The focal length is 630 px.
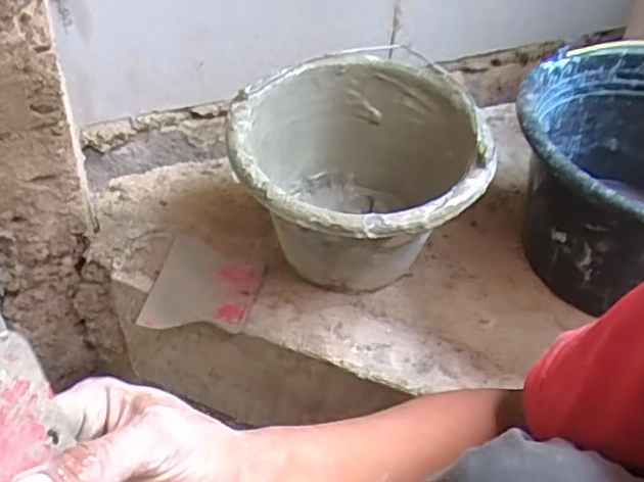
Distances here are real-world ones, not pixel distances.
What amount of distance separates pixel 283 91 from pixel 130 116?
30.8 centimetres

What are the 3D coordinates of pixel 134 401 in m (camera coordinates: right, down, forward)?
(-0.088, 0.076, 0.298)

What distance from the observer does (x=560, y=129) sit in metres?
0.731

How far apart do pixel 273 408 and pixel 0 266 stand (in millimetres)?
331

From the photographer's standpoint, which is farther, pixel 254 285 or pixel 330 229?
pixel 254 285

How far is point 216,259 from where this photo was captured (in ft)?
2.279

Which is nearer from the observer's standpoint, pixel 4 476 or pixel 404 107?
pixel 4 476

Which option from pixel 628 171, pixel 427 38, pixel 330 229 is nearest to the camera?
pixel 330 229

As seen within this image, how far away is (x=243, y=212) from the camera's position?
2.432 ft

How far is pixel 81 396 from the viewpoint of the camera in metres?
0.288

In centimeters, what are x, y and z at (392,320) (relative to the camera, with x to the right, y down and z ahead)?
(7.3, 8.2, 66.0)

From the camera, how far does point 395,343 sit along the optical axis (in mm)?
646

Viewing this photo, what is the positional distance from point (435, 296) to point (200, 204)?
292mm

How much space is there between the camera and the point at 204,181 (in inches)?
31.17

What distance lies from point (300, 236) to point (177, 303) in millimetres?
152

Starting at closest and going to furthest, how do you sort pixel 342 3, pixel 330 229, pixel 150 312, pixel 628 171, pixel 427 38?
pixel 330 229 → pixel 150 312 → pixel 628 171 → pixel 342 3 → pixel 427 38

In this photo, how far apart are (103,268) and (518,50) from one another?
2.558 ft

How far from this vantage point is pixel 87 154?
86.0 cm

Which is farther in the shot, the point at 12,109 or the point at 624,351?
the point at 12,109

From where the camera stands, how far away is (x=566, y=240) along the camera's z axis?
62.4 centimetres

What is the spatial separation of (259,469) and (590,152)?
61.3cm

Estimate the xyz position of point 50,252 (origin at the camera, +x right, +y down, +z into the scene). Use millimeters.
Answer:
(-293, 13, 683)

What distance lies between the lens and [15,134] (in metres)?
0.574
